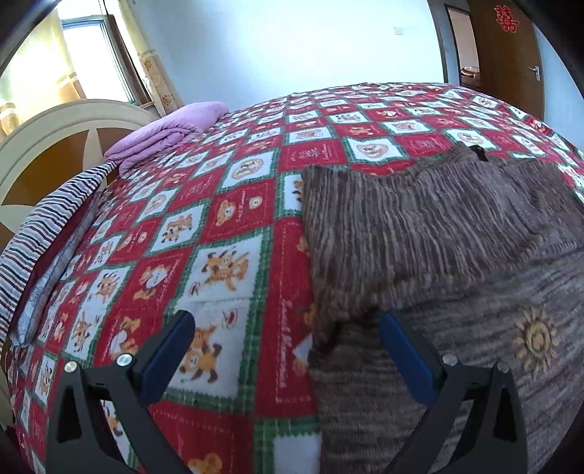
(1) In terms of distance from the camera, by what margin does the folded lilac quilt at <168, 131> exceed the point at <146, 319> (millimeters)? Use a full sentence.
Solution: The depth gap between the point at <146, 319> and the farther folded lilac quilt at <168, 131> is 511 millimeters.
(2) Check which of the point at <404, 101> and the brown streaky knitted garment at <419, 226> is farther from the camera. Use a full sentence.
Solution: Of the point at <404, 101> and the brown streaky knitted garment at <419, 226>, the one sitting further away is the point at <404, 101>.
(3) Is the point at <391, 218> nearer to the point the photo was taken from than the point at <363, 194>? Return a boolean.
Solution: True
(4) Which sits closer to the camera, the point at <471, 225> or the point at <391, 151>, in this frame? Use a full sentence.
Solution: When the point at <471, 225> and the point at <391, 151> are compared by distance to the camera, the closer is the point at <471, 225>.
(5) Is the point at <227, 336> less than 330 millimeters away from where the picture was taken? Return a boolean.
Solution: True
(6) Now find how far the folded lilac quilt at <168, 131> is from the brown streaky knitted garment at <419, 226>. Give it in millimeters. Use a full sentence.
Solution: From the brown streaky knitted garment at <419, 226> to the folded lilac quilt at <168, 131> it is 876 millimeters.
